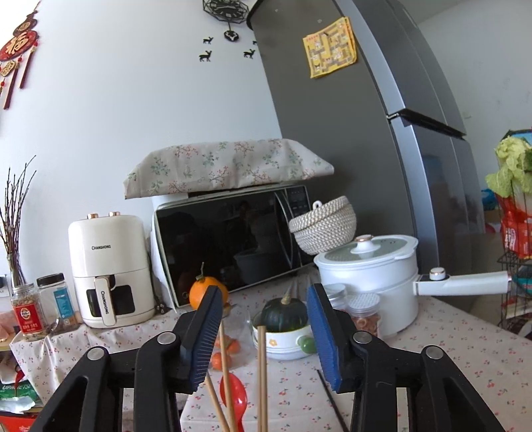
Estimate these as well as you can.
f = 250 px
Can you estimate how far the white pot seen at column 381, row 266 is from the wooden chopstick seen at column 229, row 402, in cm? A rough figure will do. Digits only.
34
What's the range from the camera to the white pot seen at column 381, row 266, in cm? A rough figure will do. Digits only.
40
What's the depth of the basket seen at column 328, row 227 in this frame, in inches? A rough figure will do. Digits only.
22
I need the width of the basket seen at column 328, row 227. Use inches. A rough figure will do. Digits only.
6
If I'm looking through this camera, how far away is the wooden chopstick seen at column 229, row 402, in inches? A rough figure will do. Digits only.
7
